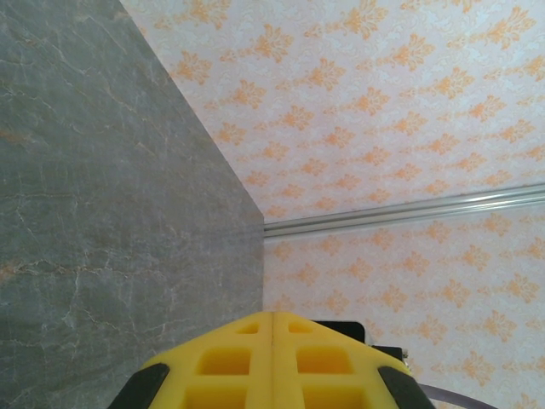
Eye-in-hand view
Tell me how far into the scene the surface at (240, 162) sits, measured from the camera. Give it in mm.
Approx. 679 mm
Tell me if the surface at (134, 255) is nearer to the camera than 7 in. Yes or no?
No
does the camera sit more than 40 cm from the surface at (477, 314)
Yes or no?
Yes
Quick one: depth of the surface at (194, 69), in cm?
Approx. 49.7 cm
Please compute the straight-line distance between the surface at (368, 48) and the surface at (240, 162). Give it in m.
Approx. 0.317 m
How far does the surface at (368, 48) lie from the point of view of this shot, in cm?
Approx. 46.9 cm
